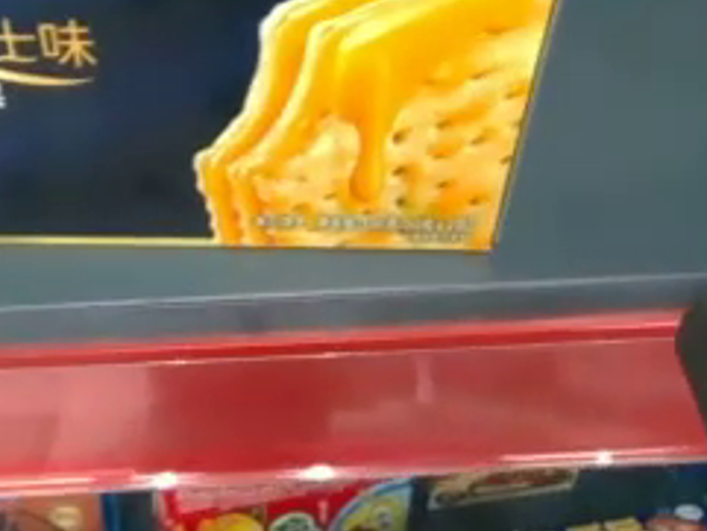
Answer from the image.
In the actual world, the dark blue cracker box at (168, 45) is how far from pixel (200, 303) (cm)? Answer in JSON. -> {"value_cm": 6}
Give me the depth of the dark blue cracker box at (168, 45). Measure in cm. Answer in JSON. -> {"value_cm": 20}
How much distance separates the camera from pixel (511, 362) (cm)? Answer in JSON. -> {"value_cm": 23}
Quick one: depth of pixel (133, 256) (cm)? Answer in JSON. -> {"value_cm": 23}
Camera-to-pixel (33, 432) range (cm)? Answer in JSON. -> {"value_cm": 22}
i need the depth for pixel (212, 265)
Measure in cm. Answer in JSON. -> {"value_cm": 23}
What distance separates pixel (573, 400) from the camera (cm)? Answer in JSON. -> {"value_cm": 24}
